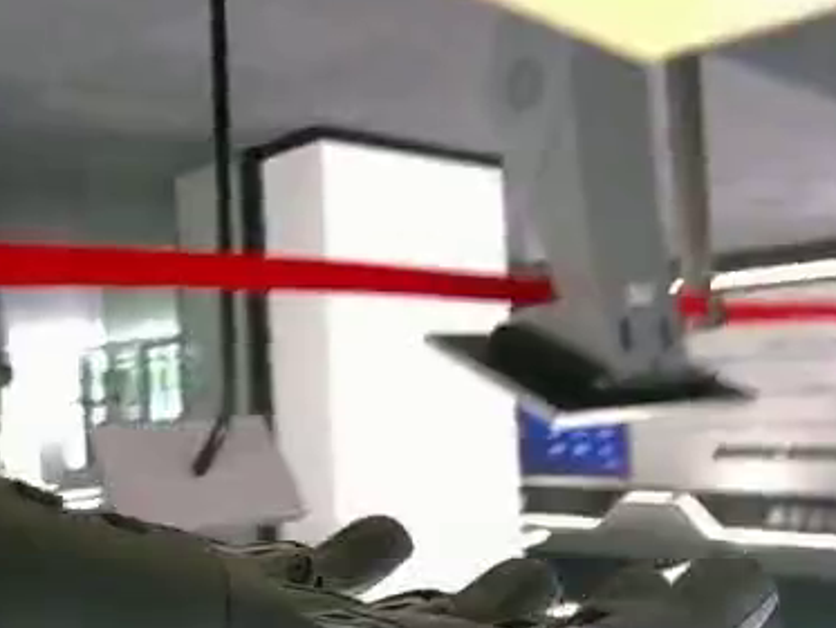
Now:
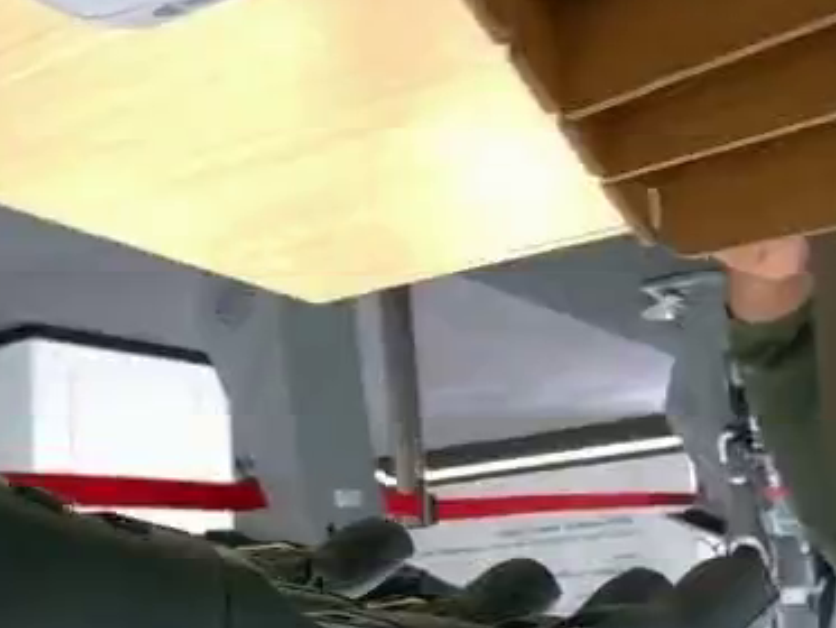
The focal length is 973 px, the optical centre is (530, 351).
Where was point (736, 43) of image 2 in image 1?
out of view
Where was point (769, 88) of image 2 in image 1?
out of view
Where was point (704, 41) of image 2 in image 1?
out of view
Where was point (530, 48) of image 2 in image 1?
out of view
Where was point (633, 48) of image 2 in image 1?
out of view
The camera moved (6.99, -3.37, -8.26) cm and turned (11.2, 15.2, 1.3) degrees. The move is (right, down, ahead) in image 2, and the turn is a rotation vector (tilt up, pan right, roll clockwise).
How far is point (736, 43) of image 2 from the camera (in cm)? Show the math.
In image 1: out of view, so can't triangulate
Depth ≈ 23.5 cm
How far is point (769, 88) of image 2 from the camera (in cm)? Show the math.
In image 1: out of view, so can't triangulate
Depth ≈ 25.7 cm
